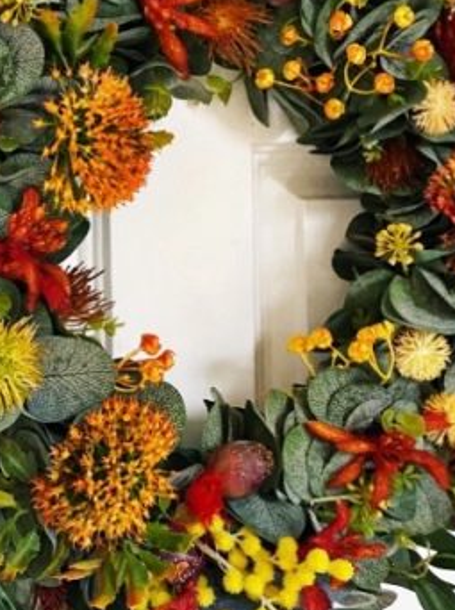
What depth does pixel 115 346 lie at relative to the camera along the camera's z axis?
2.48ft

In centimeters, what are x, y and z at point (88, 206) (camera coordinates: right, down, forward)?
(-9, -7, 62)

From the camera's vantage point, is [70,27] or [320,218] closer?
[70,27]

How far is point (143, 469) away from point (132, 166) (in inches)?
7.8

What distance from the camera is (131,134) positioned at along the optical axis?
61 cm

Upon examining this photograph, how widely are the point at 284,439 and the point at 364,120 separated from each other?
24 cm

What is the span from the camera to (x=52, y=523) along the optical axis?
24.9 inches

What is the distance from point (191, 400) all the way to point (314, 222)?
0.60 ft

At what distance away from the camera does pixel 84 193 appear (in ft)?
2.01

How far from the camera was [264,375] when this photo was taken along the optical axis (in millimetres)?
806

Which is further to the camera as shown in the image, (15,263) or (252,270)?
(252,270)

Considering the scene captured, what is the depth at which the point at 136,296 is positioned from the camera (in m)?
0.75

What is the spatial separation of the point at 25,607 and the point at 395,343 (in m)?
0.32

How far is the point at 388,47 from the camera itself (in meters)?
0.68

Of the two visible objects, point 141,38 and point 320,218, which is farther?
point 320,218

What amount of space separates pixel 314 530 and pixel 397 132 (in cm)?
30

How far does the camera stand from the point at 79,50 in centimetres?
61

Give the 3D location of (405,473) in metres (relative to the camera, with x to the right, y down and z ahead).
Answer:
(0.13, 0.12, 0.70)

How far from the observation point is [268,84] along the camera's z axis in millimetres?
680

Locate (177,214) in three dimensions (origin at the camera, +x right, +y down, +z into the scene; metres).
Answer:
(-0.04, -0.07, 0.75)

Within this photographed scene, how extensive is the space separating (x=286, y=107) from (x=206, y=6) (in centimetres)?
11
